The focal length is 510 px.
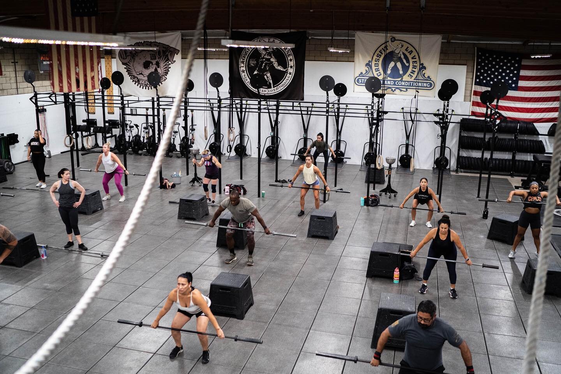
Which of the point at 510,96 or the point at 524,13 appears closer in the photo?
the point at 524,13

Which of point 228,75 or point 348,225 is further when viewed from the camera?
point 228,75

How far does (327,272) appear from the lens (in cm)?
799

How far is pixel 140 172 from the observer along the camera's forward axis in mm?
14406

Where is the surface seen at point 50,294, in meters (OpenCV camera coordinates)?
(-3.21, 1.51, 7.08)

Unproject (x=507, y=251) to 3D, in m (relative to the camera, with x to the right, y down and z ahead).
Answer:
(3.99, 1.14, 8.91)

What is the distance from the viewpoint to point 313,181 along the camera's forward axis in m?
10.4

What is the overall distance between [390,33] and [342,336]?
989cm

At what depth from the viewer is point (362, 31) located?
43.6 feet

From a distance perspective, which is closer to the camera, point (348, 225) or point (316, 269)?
point (316, 269)

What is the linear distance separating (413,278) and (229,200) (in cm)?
307

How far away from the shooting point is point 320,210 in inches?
380

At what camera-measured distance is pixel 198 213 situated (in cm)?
1019

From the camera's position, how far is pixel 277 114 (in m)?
12.5

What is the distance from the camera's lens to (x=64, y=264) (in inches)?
319

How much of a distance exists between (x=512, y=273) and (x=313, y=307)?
343cm

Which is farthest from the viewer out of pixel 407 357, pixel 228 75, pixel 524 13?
pixel 228 75

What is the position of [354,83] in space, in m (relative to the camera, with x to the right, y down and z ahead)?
(2.01, -2.81, 13.75)

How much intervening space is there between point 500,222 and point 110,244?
7078 mm

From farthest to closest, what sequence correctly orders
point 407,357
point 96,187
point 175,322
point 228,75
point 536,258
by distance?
1. point 228,75
2. point 96,187
3. point 536,258
4. point 175,322
5. point 407,357

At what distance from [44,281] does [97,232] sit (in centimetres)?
217

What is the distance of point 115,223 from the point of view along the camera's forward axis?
1011 cm

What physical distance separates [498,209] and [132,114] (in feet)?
34.2
